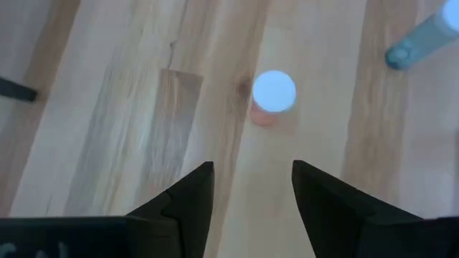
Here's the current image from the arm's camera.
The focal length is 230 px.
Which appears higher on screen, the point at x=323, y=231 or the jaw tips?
the jaw tips
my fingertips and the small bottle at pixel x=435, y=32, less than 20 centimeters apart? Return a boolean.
true
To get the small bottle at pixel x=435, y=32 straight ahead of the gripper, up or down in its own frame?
up
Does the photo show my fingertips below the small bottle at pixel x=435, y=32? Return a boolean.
true
